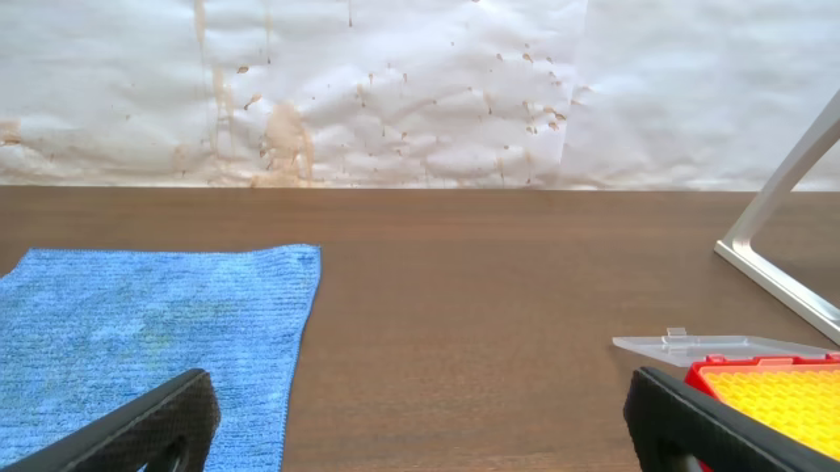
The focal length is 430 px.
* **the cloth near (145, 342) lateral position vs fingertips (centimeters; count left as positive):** +22.1
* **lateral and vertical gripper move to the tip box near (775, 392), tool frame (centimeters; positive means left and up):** (-21.2, -12.3)
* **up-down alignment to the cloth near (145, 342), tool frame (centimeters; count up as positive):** -14.8
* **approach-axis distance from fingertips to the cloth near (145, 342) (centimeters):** 17.5
